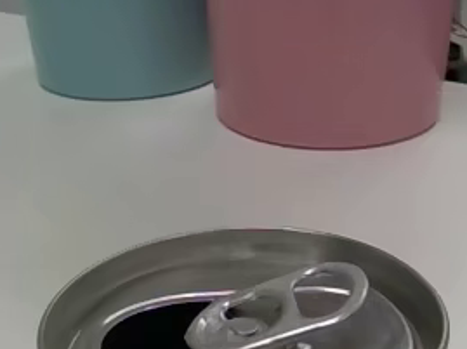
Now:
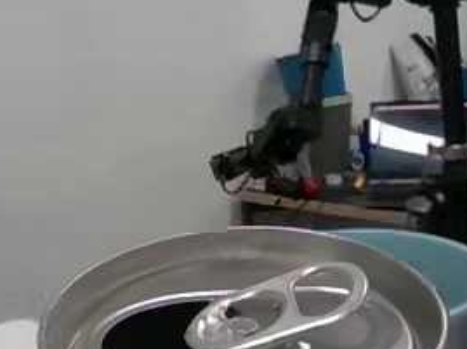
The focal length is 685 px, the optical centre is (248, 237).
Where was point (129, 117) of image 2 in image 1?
out of view
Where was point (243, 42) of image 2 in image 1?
out of view
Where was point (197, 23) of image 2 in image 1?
out of view
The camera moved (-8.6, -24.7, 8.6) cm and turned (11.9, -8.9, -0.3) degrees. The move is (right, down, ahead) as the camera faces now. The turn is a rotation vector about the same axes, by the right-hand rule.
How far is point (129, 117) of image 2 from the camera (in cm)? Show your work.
In image 1: out of view, so can't triangulate
Depth ≈ 168.3 cm
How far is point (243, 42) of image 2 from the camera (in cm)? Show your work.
In image 1: out of view, so can't triangulate
Depth ≈ 194.4 cm
